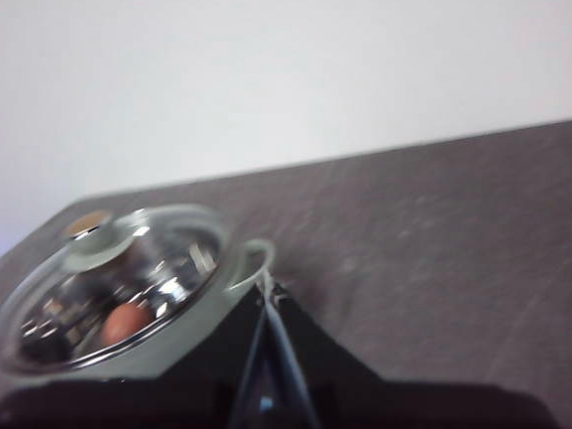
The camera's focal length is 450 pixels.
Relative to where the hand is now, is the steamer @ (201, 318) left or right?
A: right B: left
B
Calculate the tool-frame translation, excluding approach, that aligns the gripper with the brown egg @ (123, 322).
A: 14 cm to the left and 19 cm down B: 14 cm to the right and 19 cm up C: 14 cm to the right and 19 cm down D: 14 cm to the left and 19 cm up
A
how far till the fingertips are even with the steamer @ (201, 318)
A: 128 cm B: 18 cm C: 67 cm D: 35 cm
B
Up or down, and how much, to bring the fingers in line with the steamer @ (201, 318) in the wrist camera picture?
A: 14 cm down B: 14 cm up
A
